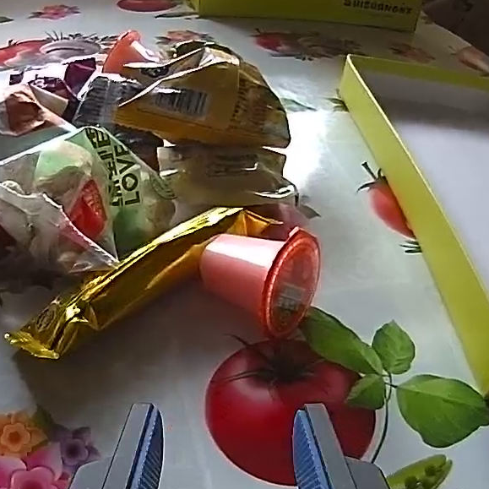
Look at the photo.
- Which piece, left or right, would the pink jelly cup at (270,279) land in if the picture were sliced top to bottom at a point between the gold bar wrapper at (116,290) and the pink jelly cup? Answer in JSON.
- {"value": "right"}
- Which word wrongly describes where the pink jelly cup is relative to the gold bar wrapper, right or left? Answer in JSON.
- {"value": "left"}
